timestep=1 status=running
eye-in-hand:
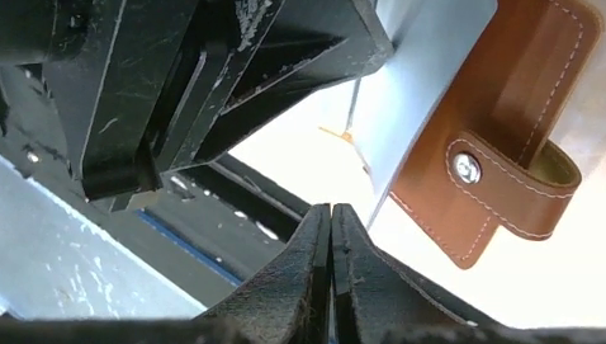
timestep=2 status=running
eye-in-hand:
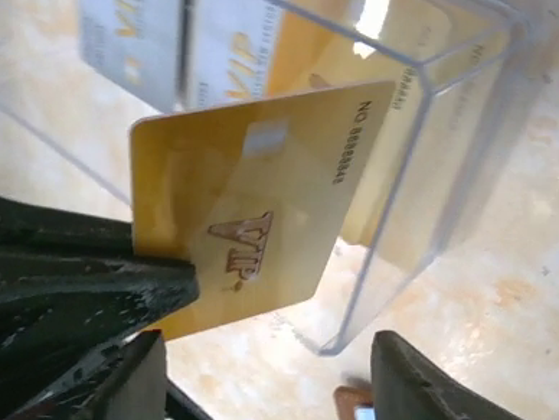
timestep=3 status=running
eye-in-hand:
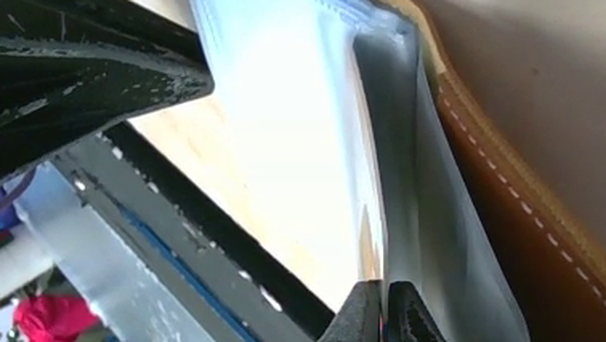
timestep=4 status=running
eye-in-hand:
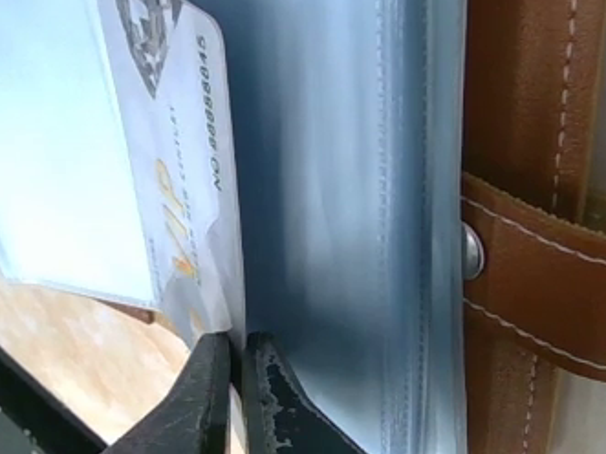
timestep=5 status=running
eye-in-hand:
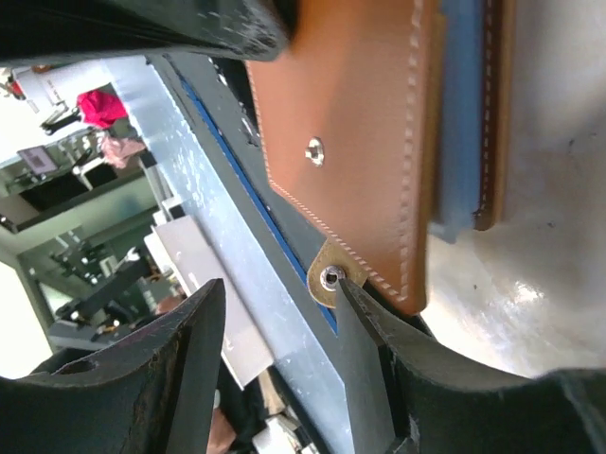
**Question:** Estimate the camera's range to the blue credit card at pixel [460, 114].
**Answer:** Its depth is about 0.081 m.

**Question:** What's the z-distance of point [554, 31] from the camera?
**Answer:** Roughly 0.069 m.

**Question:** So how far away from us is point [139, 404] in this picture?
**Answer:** Somewhere near 0.060 m.

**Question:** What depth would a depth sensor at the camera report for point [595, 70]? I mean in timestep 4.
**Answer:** That's 0.099 m.

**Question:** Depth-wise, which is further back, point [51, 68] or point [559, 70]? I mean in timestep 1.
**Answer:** Looks like point [559, 70].

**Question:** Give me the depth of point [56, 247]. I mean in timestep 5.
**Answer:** The depth is 5.006 m.

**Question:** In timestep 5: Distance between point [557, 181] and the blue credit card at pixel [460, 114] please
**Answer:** Looks like 0.023 m.

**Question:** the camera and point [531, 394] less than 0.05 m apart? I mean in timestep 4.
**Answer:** No

